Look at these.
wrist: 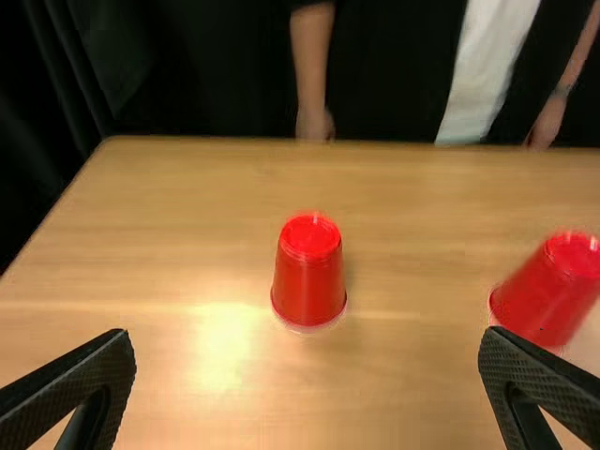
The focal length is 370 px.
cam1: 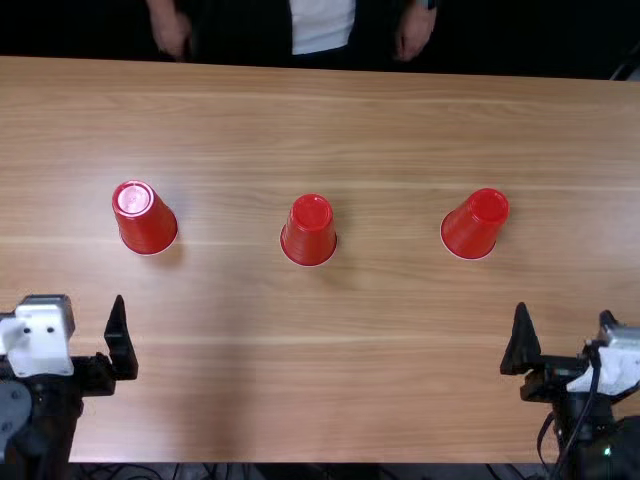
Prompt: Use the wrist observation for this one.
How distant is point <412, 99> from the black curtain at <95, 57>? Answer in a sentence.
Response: That's roughly 22.3 in.

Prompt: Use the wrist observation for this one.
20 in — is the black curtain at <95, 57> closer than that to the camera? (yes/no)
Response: no

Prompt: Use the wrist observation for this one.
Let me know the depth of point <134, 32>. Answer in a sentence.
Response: The camera is 24.0 in from point <134, 32>.

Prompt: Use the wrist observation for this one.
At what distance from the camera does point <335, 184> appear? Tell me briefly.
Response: Estimated at 23.4 in.

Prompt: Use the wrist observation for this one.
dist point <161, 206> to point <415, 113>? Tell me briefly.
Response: Roughly 18.7 in in a straight line.

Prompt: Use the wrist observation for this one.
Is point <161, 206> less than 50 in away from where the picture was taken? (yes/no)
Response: yes

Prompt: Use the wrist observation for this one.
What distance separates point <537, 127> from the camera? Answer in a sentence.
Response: It's 26.7 in away.

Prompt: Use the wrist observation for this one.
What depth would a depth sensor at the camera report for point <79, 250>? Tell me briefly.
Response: 19.5 in.

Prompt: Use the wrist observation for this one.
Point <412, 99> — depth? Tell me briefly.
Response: Maybe 26.0 in.

